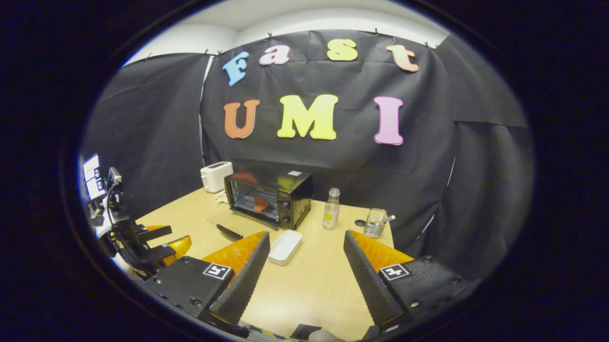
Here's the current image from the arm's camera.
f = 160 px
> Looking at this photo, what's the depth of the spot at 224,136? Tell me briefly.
103.0 cm, roughly.
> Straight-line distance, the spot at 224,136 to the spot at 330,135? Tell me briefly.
Best guess: 81.3 cm.
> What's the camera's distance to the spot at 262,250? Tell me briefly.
Maybe 11.3 cm.
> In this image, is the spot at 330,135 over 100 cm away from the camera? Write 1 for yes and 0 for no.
0
